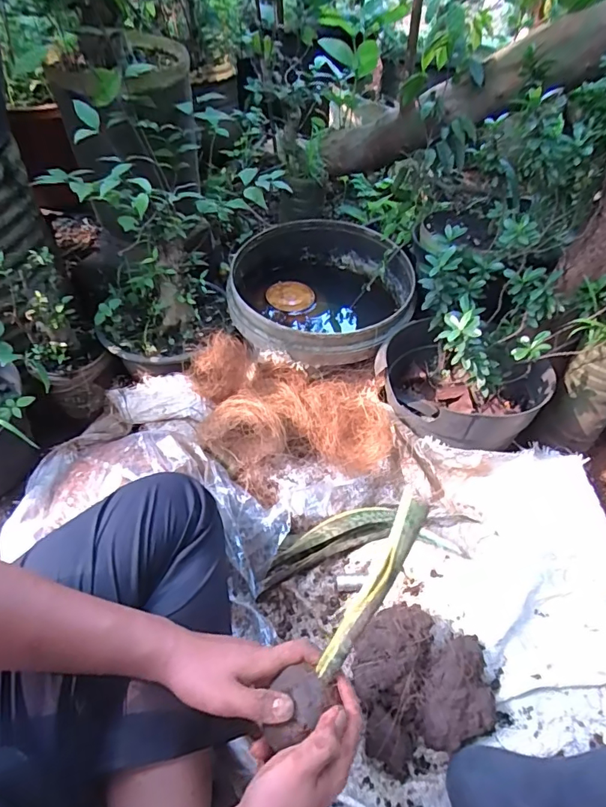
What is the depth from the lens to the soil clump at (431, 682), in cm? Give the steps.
Edge pixels: (403, 603), (403, 781)
True span across the view ~ 19.7 cm
Span in pixels = 781 - 603 = 178 px
Focal length ~ 460 px
Depth = focal length * true span / span in pixels = 460 * 19.7 / 178 = 50.9 cm
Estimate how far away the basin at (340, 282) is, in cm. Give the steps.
Edge pixels: (226, 293), (416, 293)
True span across the view ~ 32.9 cm
Span in pixels = 416 - 226 = 190 px
Depth = focal length * true span / span in pixels = 460 * 32.9 / 190 = 79.7 cm
